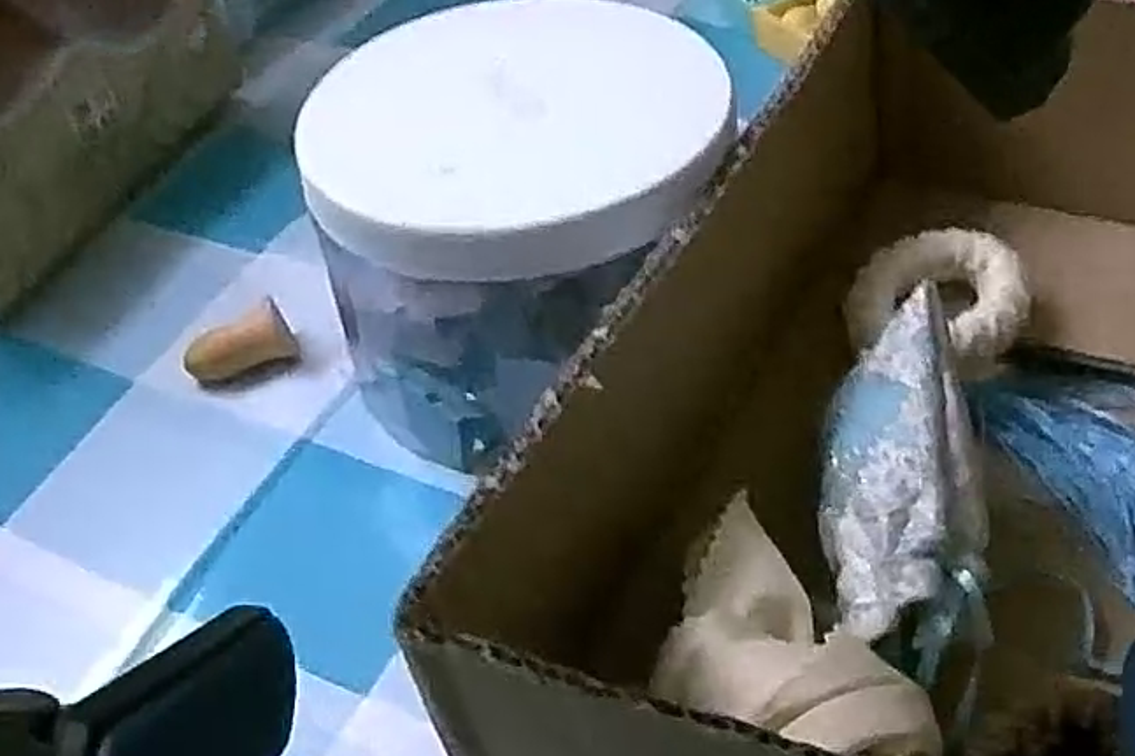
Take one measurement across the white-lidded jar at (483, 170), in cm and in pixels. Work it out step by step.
Real size: about 10.0 cm
Edges: (349, 345), (614, 2)
Size in the image = sqrt((614 - 349)^2 + (345 - 2)^2) = 433 px
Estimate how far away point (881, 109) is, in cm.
34.0
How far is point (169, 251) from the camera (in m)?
0.350
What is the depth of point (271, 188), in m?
0.373
